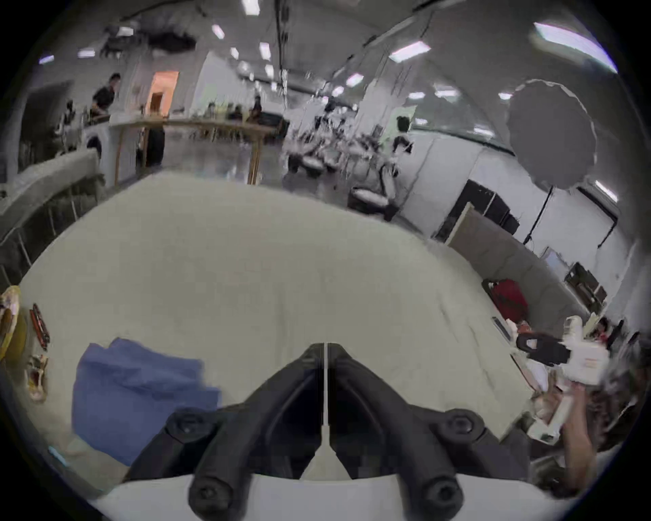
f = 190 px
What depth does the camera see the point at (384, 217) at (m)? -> 2.571 metres
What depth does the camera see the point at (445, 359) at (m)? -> 0.382 metres
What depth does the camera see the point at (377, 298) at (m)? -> 0.500 metres
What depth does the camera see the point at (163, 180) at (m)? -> 0.636 metres
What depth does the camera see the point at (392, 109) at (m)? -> 4.315 metres
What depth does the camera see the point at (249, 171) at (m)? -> 1.499 metres
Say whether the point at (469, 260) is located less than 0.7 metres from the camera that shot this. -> no
